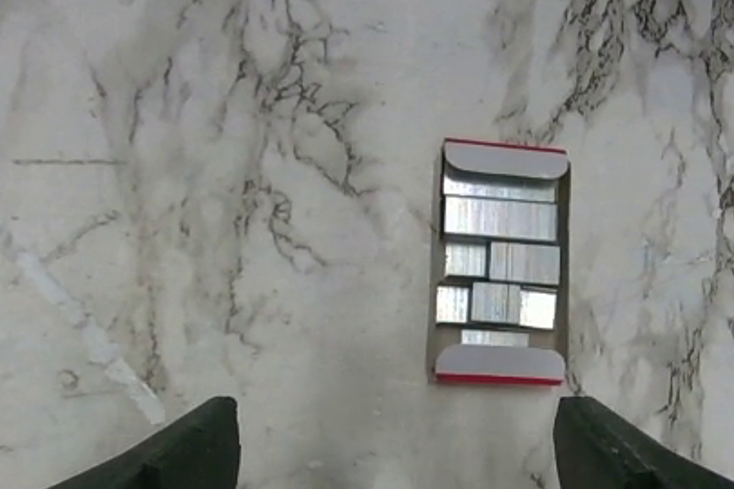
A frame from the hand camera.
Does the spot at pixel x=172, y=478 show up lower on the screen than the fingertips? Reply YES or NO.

YES.

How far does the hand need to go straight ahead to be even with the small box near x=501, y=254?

That'd be 7.3 centimetres.

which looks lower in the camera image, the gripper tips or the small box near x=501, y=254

The gripper tips are lower in the camera image.

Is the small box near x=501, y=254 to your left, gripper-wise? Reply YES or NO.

NO

